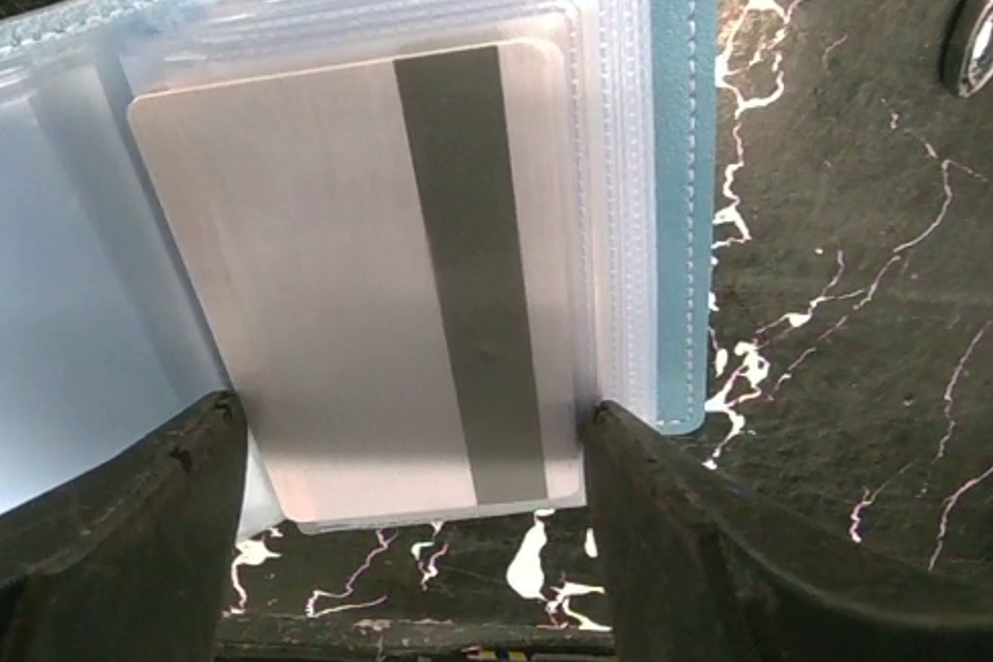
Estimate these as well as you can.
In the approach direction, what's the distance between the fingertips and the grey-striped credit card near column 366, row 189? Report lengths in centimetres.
0.6

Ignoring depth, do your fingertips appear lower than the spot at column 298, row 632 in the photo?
no

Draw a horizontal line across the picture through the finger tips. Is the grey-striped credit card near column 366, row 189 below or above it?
above

